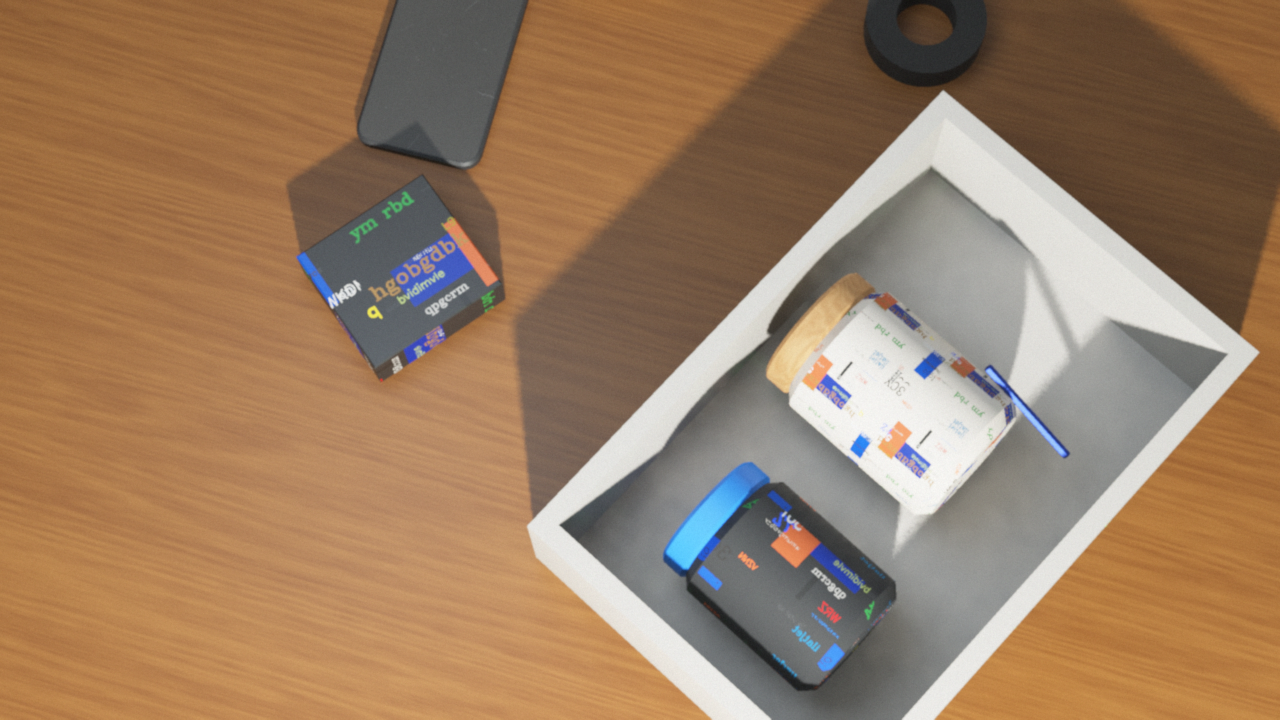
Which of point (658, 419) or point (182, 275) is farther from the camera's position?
point (182, 275)

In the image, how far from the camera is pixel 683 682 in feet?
3.68

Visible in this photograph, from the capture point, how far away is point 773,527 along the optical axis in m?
1.10

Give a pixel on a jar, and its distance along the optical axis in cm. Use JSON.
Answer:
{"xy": [779, 576], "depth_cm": 109.4}

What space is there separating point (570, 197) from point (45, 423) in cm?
29.5

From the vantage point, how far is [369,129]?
1228mm

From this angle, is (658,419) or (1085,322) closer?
(658,419)

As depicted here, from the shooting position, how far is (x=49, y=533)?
118.0 cm

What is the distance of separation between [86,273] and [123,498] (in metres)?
0.12

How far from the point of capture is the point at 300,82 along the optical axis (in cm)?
124.5

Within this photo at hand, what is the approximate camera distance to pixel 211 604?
3.833 feet

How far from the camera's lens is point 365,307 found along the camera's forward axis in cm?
118.1

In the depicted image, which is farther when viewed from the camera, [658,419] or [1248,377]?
[1248,377]

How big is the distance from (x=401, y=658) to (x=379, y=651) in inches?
0.46

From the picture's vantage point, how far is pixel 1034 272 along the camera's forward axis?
120.7 cm

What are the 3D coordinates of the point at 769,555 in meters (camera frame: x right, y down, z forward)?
(0.061, 0.092, 1.097)

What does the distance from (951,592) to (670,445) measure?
0.522 ft

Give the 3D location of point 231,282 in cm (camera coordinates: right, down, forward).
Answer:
(-21.3, -4.0, 121.5)
